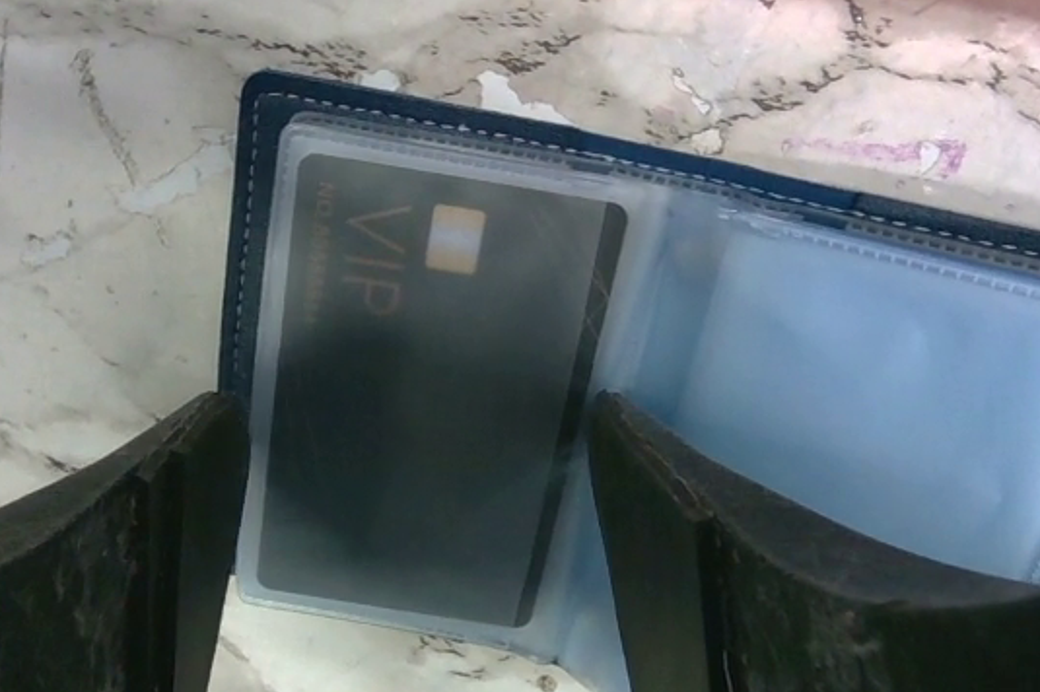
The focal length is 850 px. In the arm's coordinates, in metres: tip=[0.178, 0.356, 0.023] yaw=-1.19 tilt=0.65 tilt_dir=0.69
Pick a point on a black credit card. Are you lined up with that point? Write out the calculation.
Black credit card: pixel (434, 348)
Going straight down, the gripper lands at: (417, 412)
Error right in the image ≈ 0.004 m
Error up in the image ≈ 0.012 m
Image right, in the arm's axes = (cos(yaw), sin(yaw)) = (cos(-1.19), sin(-1.19)) = (0.372, -0.928)
Image up, in the arm's axes = (-sin(yaw), cos(yaw)) = (0.928, 0.372)
Move = error right × image right + error up × image up = 0.004 × (0.372, -0.928) + 0.012 × (0.928, 0.372) = (0.013, 0.001) m
Goal = tip + move = (0.178, 0.356) + (0.013, 0.001) = (0.191, 0.357) m
Distance to move = √(0.013² + 0.001²) = 0.013 m
Lined up (within 0.02 m)? 0.013 < 0.02, so yes
